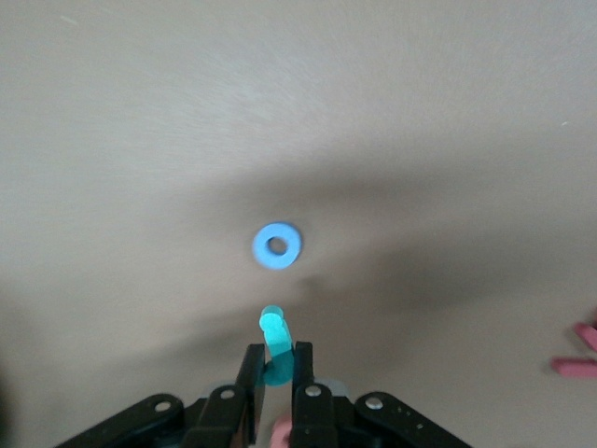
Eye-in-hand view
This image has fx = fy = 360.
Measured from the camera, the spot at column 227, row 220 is 19.7cm away.
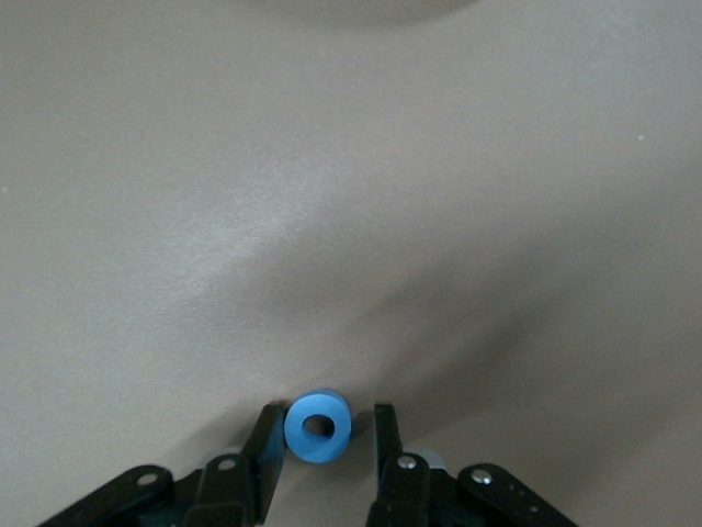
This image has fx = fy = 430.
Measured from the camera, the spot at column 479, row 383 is 16.1cm away.
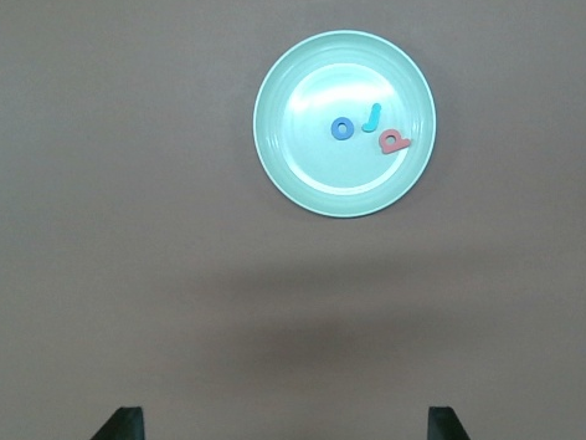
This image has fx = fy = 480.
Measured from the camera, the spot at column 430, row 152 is 51.4cm away.
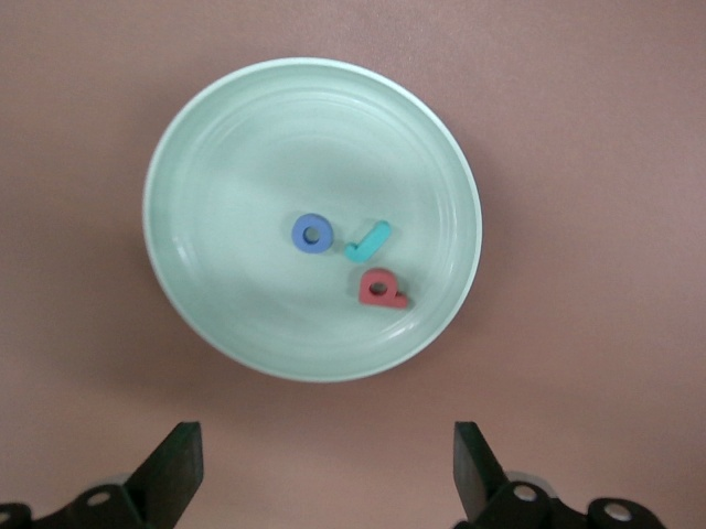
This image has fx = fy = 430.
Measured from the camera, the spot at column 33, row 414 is 34.1cm away.
